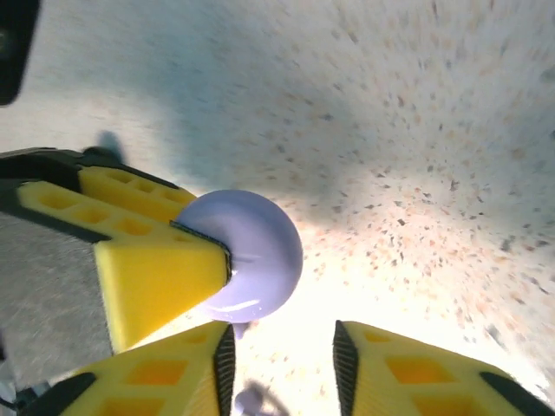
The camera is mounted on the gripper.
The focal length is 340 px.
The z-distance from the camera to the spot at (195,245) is 4.1 inches.
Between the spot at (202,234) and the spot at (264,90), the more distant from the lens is the spot at (264,90).
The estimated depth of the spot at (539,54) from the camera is 3.9 inches.
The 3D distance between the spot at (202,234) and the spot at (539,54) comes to 4.5 inches.
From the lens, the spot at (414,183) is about 5.0 inches away.
